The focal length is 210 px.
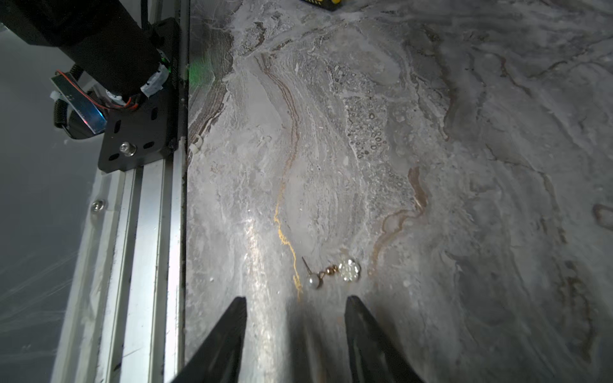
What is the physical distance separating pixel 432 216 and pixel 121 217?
0.23 meters

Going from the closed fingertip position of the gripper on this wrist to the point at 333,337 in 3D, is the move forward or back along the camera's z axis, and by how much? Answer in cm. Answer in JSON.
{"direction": "forward", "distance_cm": 2.3}

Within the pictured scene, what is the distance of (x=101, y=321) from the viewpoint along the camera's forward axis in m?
0.15

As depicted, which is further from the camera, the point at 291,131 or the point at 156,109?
the point at 156,109

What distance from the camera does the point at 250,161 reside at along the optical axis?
0.576 feet

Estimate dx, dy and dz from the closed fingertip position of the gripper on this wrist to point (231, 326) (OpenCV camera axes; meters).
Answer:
(-0.025, -0.003, -0.017)

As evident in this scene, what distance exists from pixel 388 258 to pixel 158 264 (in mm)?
158

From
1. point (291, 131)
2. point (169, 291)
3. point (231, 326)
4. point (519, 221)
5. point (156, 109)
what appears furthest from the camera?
point (156, 109)

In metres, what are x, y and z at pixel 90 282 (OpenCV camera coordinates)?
(-0.153, 0.066, 0.158)

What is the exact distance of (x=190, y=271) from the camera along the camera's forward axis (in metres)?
0.15

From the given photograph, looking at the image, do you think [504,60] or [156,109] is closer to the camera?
[504,60]

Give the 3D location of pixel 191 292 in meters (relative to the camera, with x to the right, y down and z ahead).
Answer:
(-0.071, 0.066, 0.144)

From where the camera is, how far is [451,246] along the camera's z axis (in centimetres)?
12.4

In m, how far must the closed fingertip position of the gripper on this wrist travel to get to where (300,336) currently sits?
0.04

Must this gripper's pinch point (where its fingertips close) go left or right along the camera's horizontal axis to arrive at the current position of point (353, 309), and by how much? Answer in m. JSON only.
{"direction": "right", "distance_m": 0.022}

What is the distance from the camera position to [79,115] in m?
0.21

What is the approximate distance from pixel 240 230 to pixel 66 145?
22.5cm

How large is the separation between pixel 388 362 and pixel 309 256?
0.256ft

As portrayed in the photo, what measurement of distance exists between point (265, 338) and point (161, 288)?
0.08 meters

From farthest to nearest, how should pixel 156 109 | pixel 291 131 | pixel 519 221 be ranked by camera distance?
pixel 156 109 > pixel 291 131 > pixel 519 221

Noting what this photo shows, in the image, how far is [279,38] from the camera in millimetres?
231

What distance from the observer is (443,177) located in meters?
0.14

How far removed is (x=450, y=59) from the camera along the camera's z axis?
0.577 ft

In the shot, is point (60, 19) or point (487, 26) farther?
point (487, 26)

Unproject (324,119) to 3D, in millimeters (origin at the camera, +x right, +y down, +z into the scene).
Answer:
(23, -52, 178)

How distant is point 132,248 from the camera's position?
0.539 feet

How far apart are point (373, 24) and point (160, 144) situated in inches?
8.94
